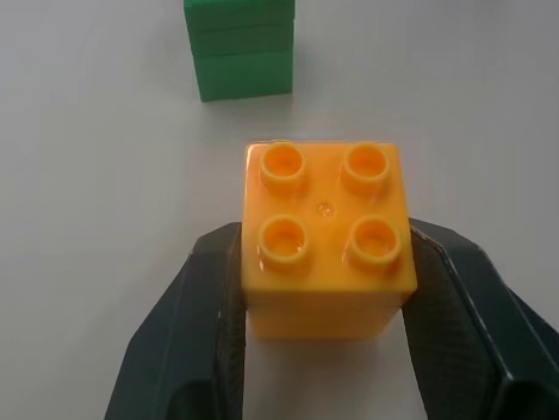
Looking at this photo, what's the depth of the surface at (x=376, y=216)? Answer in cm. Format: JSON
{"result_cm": 8.1}

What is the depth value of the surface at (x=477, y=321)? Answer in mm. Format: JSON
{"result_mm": 65}

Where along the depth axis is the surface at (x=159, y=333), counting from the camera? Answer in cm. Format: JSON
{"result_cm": 6.5}

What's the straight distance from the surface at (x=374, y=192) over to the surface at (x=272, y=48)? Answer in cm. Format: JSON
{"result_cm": 7.3}

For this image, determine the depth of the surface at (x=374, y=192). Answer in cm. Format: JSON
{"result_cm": 8.7}

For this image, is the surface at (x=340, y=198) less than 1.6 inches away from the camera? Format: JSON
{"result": false}

